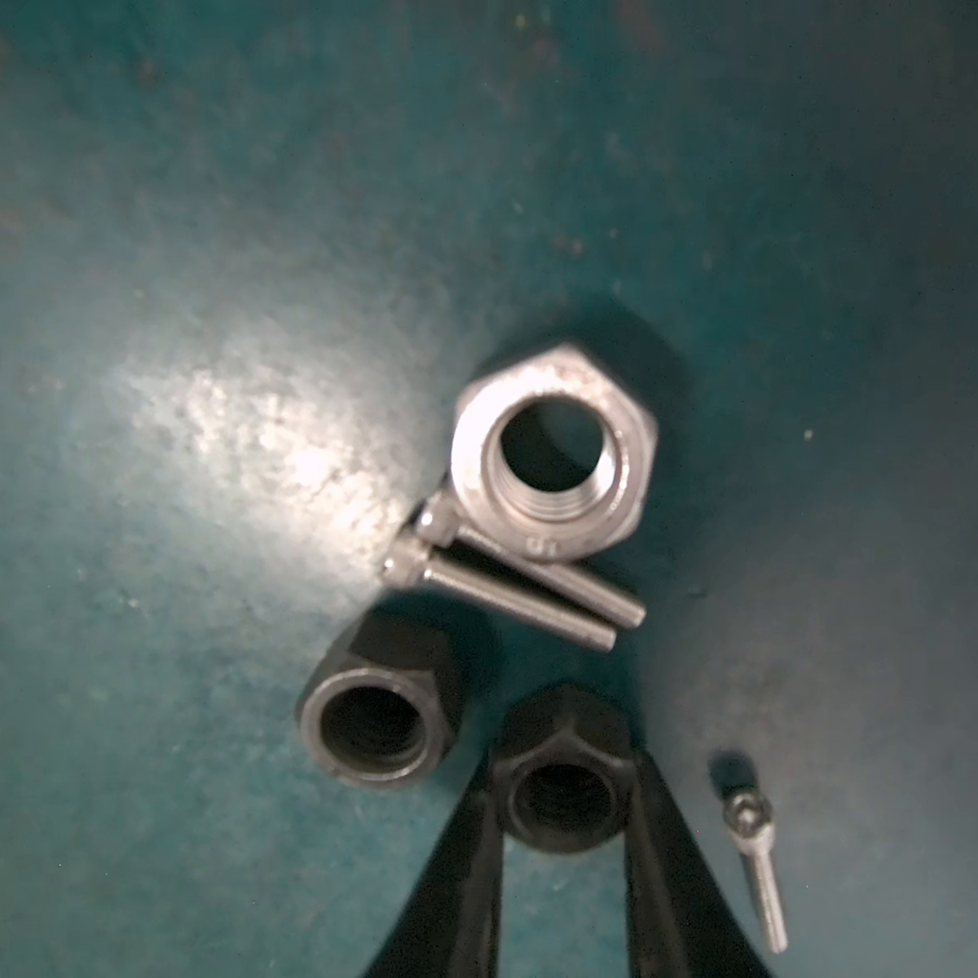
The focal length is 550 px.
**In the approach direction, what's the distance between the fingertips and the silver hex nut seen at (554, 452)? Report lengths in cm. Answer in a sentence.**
Along the gripper's pointing direction, the silver hex nut seen at (554, 452) lies ahead of the fingertips by 0.9 centimeters.

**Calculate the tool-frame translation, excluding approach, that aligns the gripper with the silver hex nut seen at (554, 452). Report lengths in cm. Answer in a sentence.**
The in-plane displacement from the gripper axis to the silver hex nut seen at (554, 452) amounts to 0.1 centimeters to the right and 5.5 centimeters up.

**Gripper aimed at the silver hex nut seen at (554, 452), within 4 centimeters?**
no

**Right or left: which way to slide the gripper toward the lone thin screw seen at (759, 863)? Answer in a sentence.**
Compared with the jaws, the lone thin screw seen at (759, 863) is off to the right.

